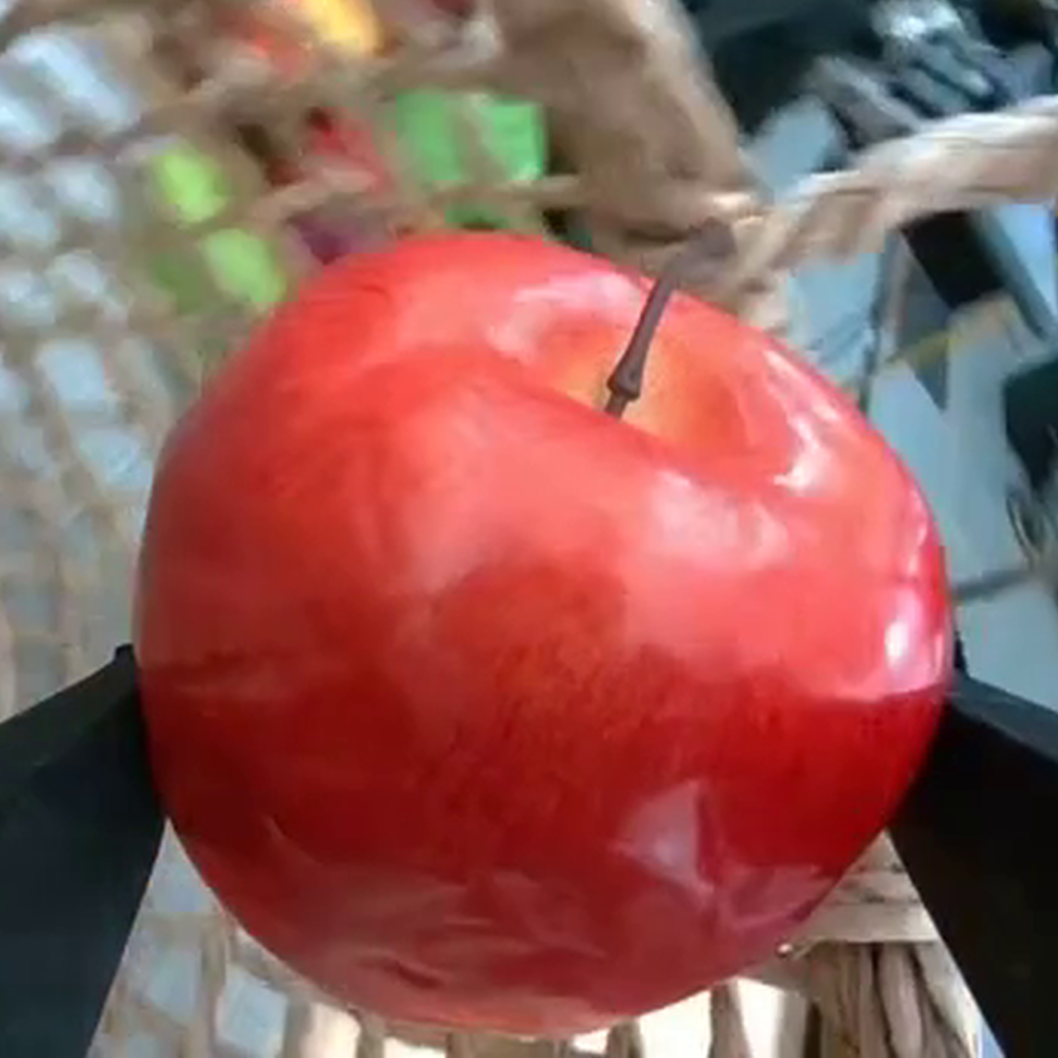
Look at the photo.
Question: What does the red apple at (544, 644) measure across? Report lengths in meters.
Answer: 0.071

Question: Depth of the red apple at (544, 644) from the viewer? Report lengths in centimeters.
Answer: 7.6

